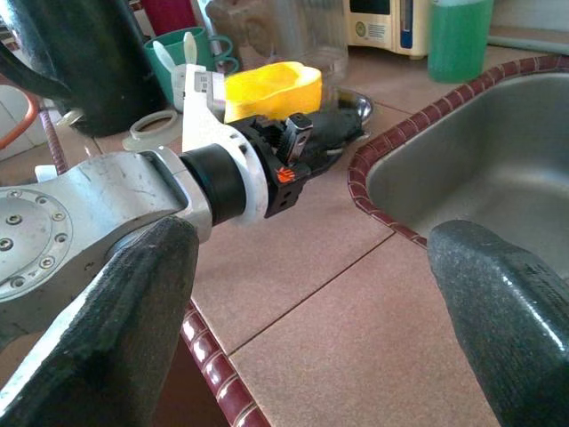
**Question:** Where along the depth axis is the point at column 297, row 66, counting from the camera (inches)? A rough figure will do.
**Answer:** 15 in

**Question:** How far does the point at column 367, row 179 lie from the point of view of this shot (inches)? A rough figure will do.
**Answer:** 13 in

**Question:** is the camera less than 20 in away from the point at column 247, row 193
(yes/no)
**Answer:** Yes

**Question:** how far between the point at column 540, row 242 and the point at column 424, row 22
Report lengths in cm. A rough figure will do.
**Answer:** 28 cm

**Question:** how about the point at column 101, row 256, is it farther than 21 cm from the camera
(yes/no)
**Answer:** No

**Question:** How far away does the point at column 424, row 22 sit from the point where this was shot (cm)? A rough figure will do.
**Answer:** 40 cm

